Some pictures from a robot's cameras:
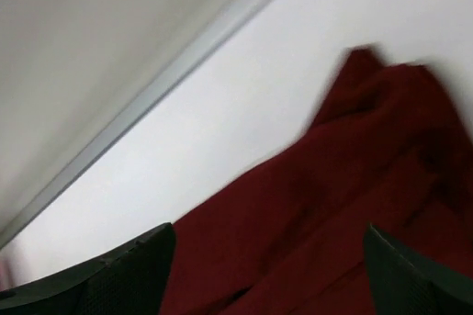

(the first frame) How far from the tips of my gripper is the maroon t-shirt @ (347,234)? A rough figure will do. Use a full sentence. The maroon t-shirt @ (347,234) is located 108 mm from the end effector's fingertips.
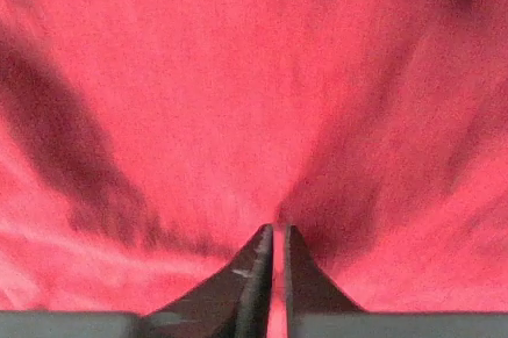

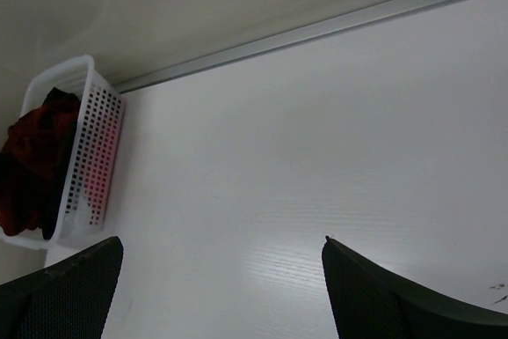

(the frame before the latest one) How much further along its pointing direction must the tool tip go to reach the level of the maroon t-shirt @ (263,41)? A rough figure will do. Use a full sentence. Ignoring sideways offset, the maroon t-shirt @ (263,41) is ahead of the fingertips along the tool axis by 24 mm.
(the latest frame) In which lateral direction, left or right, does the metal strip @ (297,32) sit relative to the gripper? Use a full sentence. To center on the metal strip @ (297,32), the arm must translate right.
